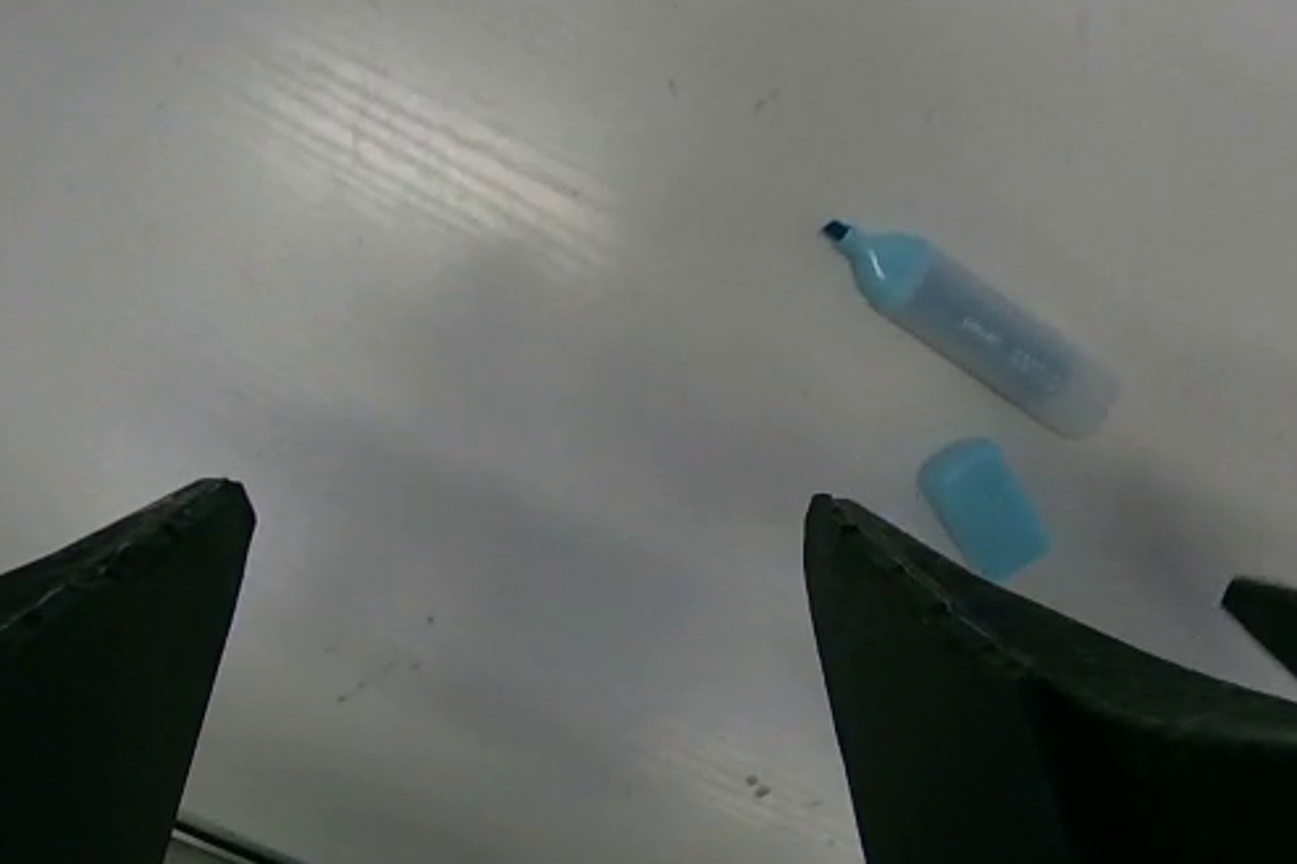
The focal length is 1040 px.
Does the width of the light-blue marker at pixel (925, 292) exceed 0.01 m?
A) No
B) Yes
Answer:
B
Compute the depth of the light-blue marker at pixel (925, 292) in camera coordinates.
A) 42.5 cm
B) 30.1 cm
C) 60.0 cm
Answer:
B
